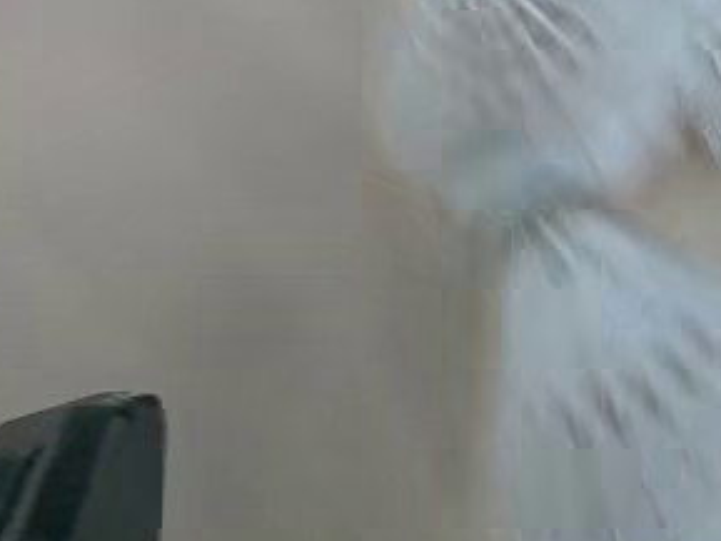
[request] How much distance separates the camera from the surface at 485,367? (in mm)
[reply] 162 millimetres
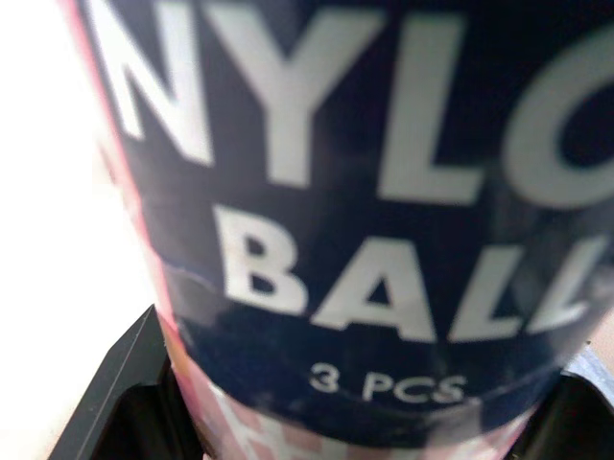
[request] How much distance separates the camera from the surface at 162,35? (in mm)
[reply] 35 millimetres
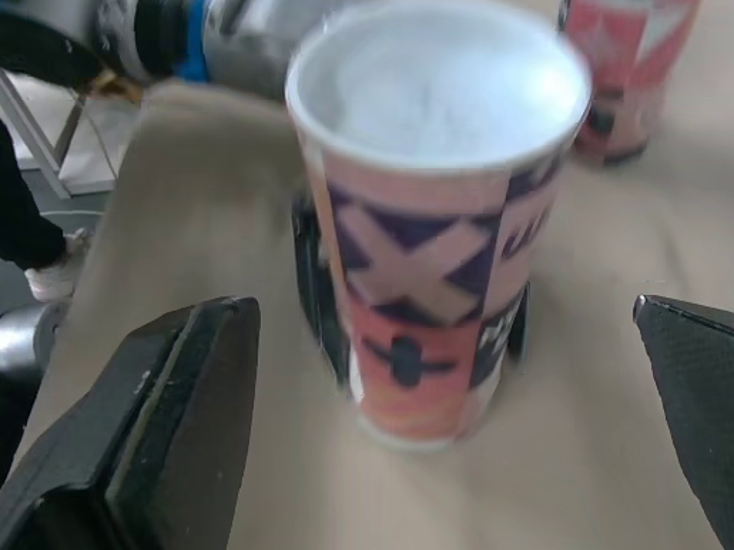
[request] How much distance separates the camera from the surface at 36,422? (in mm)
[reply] 217 millimetres
